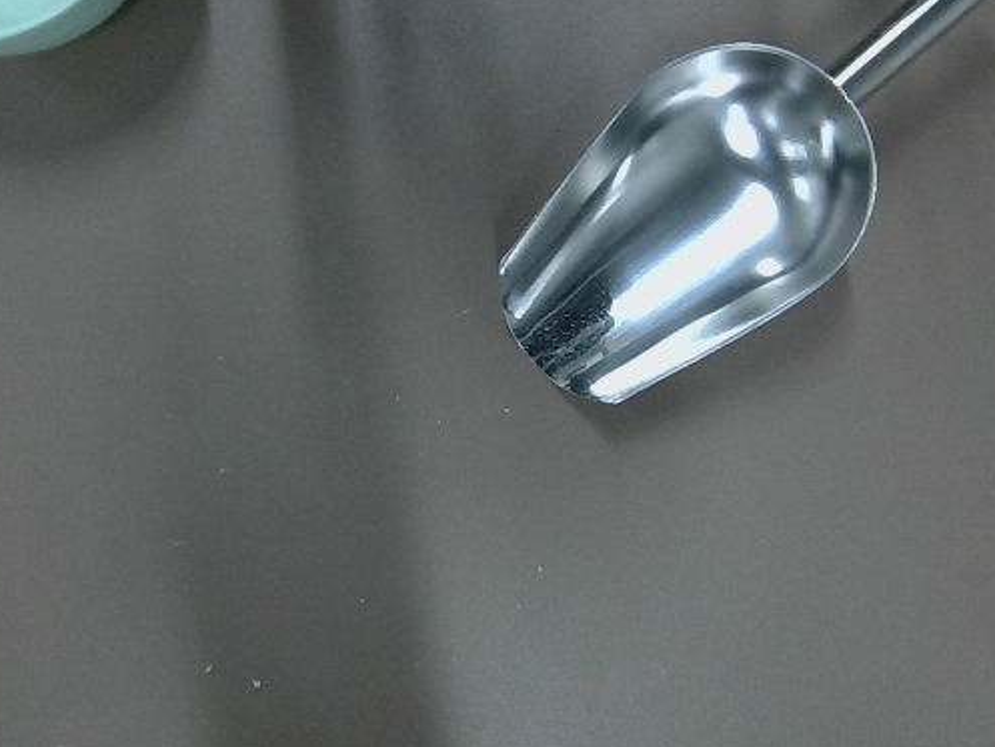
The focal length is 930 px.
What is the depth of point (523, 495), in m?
0.360
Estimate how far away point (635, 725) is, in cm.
35.3
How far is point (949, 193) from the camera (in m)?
0.367
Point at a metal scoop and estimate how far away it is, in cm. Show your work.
Position in the image: (721, 199)
Edge pixels: (691, 54), (869, 207)
Size in pixels = sqrt((869 - 691)**2 + (207 - 54)**2) = 235 px
True size ~ 8.4 cm
Depth = focal length * true size / size in pixels = 930 * 8.4 / 235 = 33.2 cm
